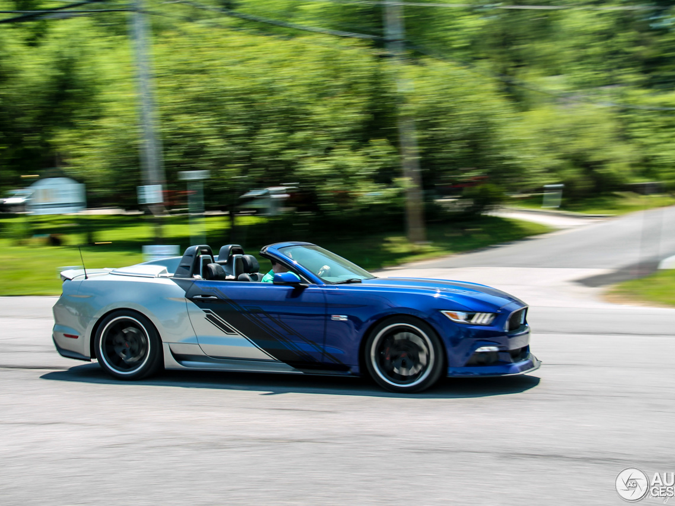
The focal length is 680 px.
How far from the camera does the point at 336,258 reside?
6.79 m

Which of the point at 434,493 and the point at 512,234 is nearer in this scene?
the point at 434,493

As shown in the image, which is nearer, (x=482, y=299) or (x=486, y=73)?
(x=482, y=299)

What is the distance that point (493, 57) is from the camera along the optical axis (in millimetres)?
38015

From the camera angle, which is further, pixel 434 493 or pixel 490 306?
pixel 490 306

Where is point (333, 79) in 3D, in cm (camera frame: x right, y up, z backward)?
(-11, 520, -2042)

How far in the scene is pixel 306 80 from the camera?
1986 cm

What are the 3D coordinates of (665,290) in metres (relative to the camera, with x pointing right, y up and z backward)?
(6.22, -0.72, -13.06)

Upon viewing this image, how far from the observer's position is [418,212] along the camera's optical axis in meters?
20.1

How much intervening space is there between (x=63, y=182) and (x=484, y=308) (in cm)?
1427

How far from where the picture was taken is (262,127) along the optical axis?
1944 cm

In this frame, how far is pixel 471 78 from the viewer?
22667 millimetres

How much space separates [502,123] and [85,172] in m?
13.7

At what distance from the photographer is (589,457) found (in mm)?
4274

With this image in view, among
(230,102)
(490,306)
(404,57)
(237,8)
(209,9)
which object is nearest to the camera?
(490,306)

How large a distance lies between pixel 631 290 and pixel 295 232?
38.8 feet

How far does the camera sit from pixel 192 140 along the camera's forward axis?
19.6 meters

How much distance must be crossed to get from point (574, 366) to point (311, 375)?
2.75 meters

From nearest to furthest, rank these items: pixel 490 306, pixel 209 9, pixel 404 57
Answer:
1. pixel 490 306
2. pixel 209 9
3. pixel 404 57

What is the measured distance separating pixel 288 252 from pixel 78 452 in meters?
2.58

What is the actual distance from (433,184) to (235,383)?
18.2 m

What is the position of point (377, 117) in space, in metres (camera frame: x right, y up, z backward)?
(1.28, 4.29, -21.60)

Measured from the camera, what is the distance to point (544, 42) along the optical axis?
38.8 m
